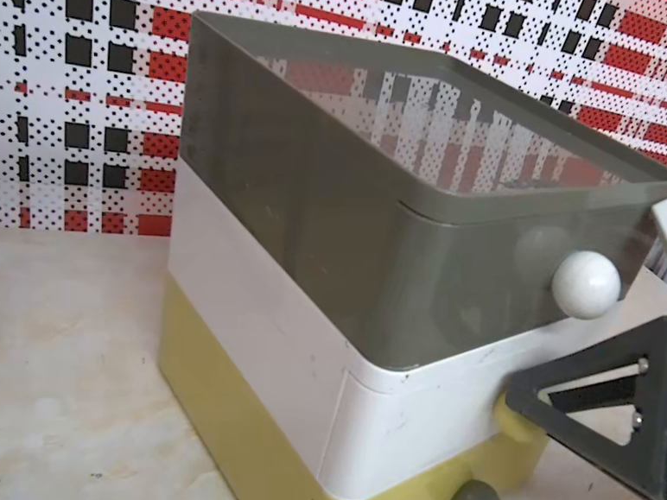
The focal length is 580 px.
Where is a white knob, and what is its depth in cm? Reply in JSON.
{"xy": [584, 281], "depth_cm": 24.9}
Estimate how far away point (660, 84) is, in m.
0.716
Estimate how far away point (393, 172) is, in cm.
19.5
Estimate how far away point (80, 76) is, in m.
0.475
